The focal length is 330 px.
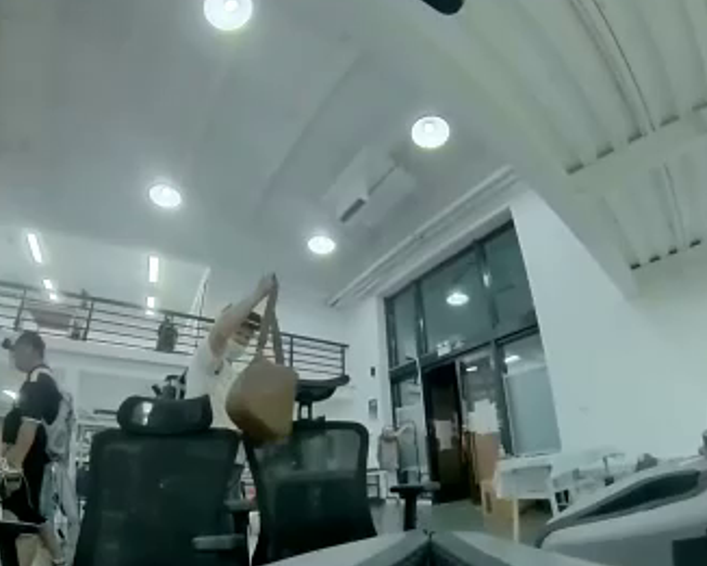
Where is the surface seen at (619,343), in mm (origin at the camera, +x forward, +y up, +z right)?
(2894, -520, 2958)

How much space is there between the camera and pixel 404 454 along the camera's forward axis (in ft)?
17.541

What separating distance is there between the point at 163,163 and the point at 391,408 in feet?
19.368

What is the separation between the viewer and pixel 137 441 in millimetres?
972

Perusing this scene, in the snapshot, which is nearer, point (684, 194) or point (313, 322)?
point (684, 194)

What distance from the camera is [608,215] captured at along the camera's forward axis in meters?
2.310

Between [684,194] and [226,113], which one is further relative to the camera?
[226,113]

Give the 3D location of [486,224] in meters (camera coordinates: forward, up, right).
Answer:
(5.216, 1.040, 2.130)

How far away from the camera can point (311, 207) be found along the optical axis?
6321 millimetres

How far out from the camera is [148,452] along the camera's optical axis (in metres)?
0.947

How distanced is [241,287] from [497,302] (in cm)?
501.8

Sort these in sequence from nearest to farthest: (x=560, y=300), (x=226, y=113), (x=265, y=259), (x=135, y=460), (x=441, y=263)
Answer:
(x=135, y=460) → (x=560, y=300) → (x=226, y=113) → (x=441, y=263) → (x=265, y=259)

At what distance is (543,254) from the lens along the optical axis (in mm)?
4083

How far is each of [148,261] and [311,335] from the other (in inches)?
141.03

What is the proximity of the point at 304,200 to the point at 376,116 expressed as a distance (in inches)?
81.15

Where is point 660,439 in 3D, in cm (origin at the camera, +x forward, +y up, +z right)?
(216.9, -143.1, 315.1)

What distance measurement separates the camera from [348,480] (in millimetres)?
1158

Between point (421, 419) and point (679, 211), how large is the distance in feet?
16.000

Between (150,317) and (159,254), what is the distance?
1317 millimetres

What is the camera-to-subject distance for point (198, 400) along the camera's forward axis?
3.664 feet

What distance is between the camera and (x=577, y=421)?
297.7 cm

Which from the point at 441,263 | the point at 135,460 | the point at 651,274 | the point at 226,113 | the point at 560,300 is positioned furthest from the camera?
the point at 441,263

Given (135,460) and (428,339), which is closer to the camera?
(135,460)
